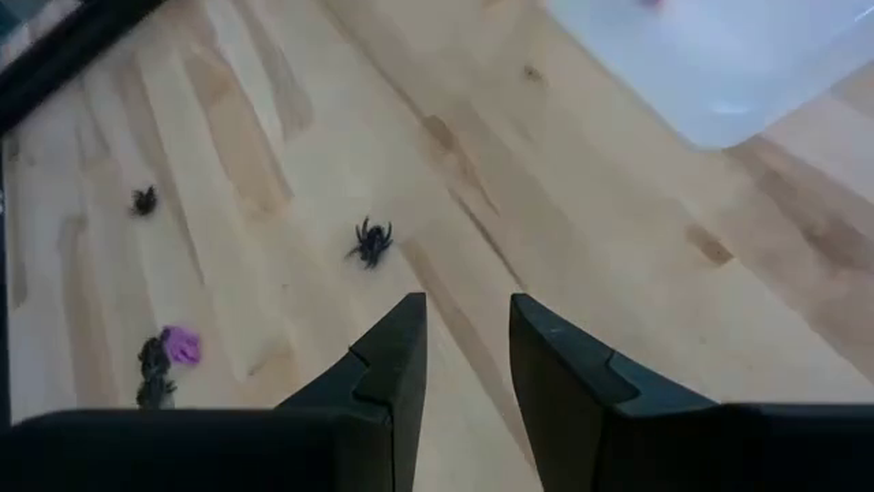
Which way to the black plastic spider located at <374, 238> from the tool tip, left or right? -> Left!
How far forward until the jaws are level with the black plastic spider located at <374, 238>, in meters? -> 0.158 m or so.
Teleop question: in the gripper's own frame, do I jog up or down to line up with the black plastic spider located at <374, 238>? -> You'd move down.
